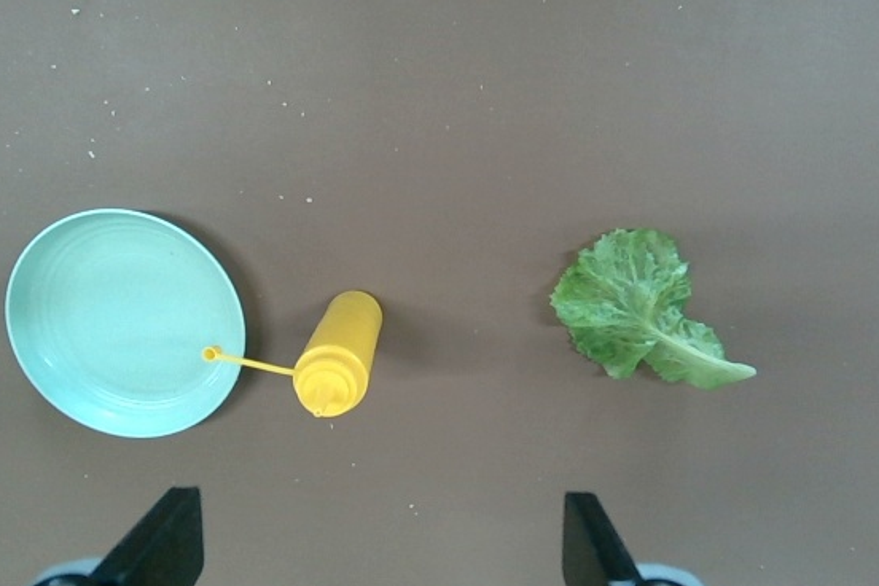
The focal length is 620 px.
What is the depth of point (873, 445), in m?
0.547
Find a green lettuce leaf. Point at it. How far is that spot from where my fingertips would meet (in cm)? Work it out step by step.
Where the fingertips would meet: pixel (388, 505), depth ≈ 16.4 cm
Green lettuce leaf: pixel (632, 308), depth ≈ 50.0 cm
Forward = object depth − fingertip depth = 50.0 − 16.4 = 33.6 cm
Right of the fingertips ≈ 17.6 cm
Down from the fingertips ≈ -3.8 cm
Total distance = √(forward² + right² + down²) = √(33.6² + 17.6² + (-3.8)²) = 38.1 cm
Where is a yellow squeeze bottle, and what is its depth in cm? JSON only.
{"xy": [339, 354], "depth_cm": 38.5}
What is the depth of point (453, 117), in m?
0.485
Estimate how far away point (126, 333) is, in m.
0.529
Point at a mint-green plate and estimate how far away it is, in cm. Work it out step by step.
Position in the image: (125, 322)
Opposite edges: (5, 323), (244, 323)
Span in pixels = 244 − 5 = 239 px
Real span ≈ 19.9 cm
Depth = focal length × real span ÷ span in pixels = 620 × 19.9 ÷ 239 = 51.6 cm
